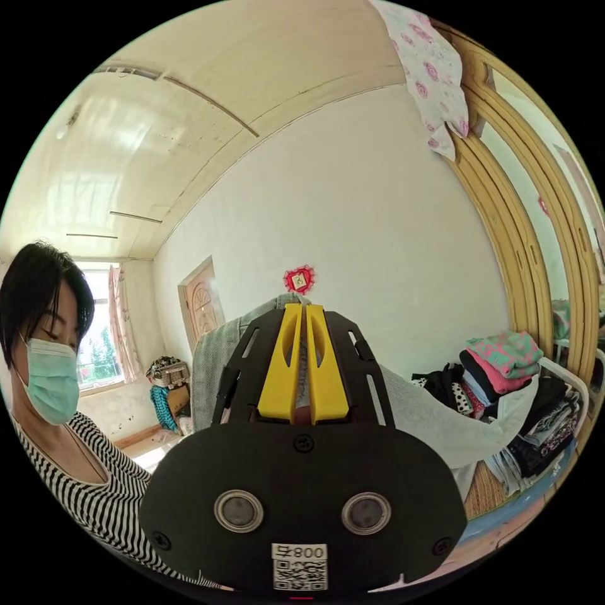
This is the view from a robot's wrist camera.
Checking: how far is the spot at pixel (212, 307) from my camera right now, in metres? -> Looking through the camera, the spot at pixel (212, 307) is about 1.942 metres away.
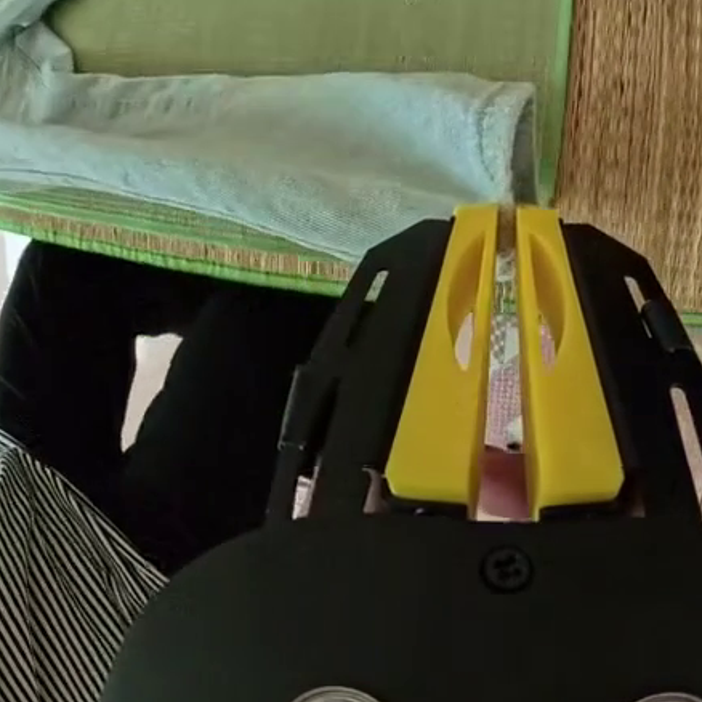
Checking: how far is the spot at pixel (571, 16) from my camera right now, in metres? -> Looking through the camera, the spot at pixel (571, 16) is about 0.221 metres away.
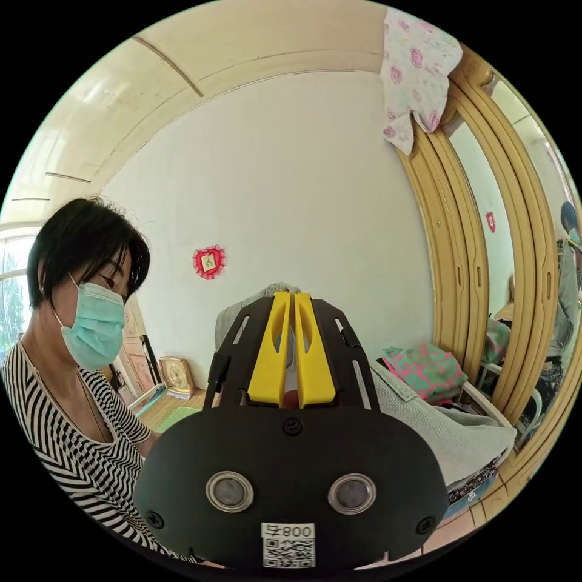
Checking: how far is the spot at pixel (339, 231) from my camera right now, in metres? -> Looking through the camera, the spot at pixel (339, 231) is about 0.888 metres away.
